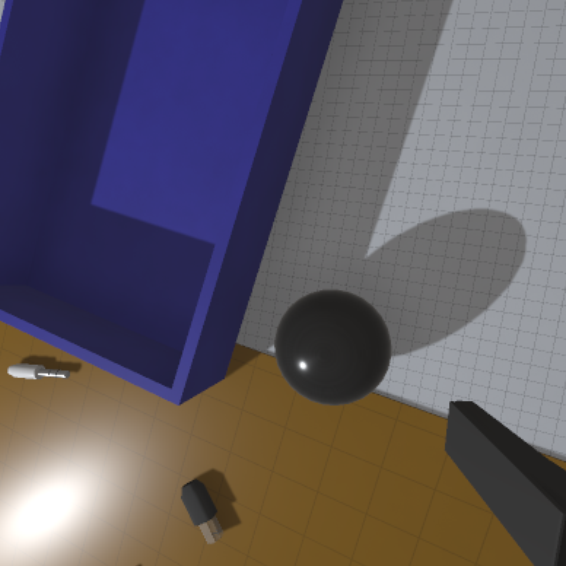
<question>what sideways move puts the gripper in line with the plug at 202,509? Reply in plain English.</question>
<answer>From here, 3.1 centimetres to the left.</answer>
<question>what sideways move puts the gripper in line with the plug at 35,371? Reply in plain English.</question>
<answer>From here, 17.8 centimetres to the left.</answer>
<question>what sideways move puts the gripper in line with the bin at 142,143? Reply in plain English.</question>
<answer>From here, 8.2 centimetres to the left.</answer>
